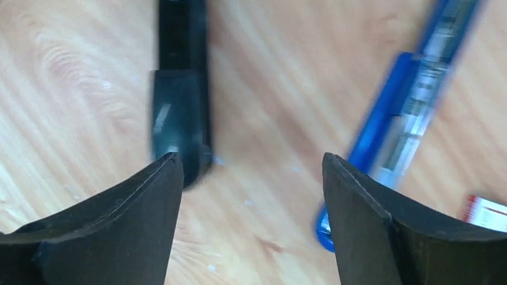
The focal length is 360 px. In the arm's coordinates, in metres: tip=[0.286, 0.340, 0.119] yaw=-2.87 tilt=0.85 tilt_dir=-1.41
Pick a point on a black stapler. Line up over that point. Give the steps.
Black stapler: at (181, 121)
Where the gripper would land: (229, 140)
Gap right in the image ≈ -0.028 m
Gap up in the image ≈ 0.016 m
Image right, in the arm's axes = (cos(yaw), sin(yaw)) = (cos(-2.87), sin(-2.87)) = (-0.963, -0.268)
Image up, in the arm's axes = (-sin(yaw), cos(yaw)) = (0.268, -0.963)
Move = gap right × image right + gap up × image up = -0.028 × (-0.963, -0.268) + 0.016 × (0.268, -0.963) = (0.031, -0.008) m
Target = tip + move = (0.286, 0.340) + (0.031, -0.008) = (0.317, 0.332) m
Length of the move = √(0.031² + (-0.008)²) = 0.032 m
Lined up already (within 0.02 m)? 0.032 ≥ 0.02, so no
